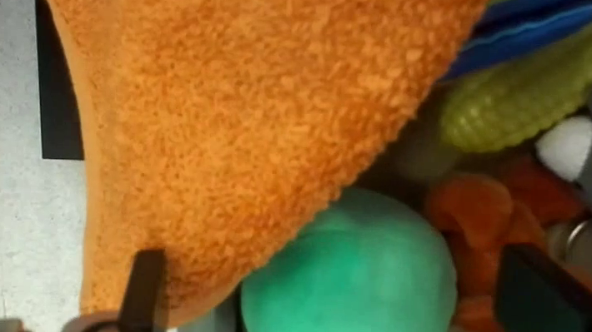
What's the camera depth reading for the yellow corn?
7.5 inches.
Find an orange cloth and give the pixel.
(270, 76)
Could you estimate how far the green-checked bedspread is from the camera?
Not in view.
